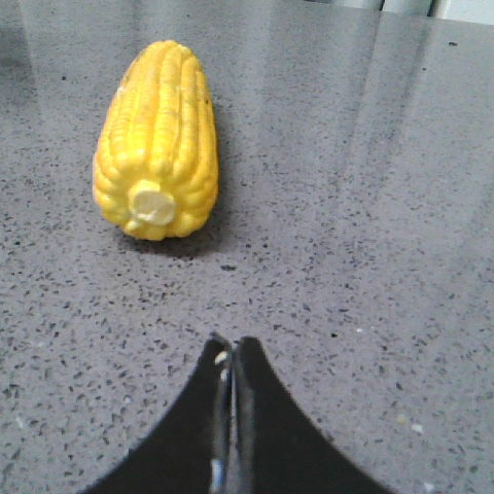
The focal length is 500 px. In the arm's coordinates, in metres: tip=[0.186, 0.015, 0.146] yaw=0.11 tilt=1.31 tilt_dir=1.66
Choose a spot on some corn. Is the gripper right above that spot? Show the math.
Corn: at (154, 165)
Going straight down, the gripper lands at: (227, 465)
Error right in the image ≈ -0.028 m
Error up in the image ≈ 0.087 m
Image right, in the arm's axes = (cos(yaw), sin(yaw)) = (cos(0.11), sin(0.11)) = (0.994, 0.110)
Image up, in the arm's axes = (-sin(yaw), cos(yaw)) = (-0.110, 0.994)
Move = error right * image right + error up * image up = -0.028 * (0.994, 0.110) + 0.087 * (-0.110, 0.994) = (-0.037, 0.083) m
Goal = tip + move = (0.186, 0.015) + (-0.037, 0.083) = (0.149, 0.098) m
Length of the move = sqrt((-0.037)^2 + 0.083^2) = 0.091 m
Lined up (within 0.02 m)? 0.091 >= 0.02, so no
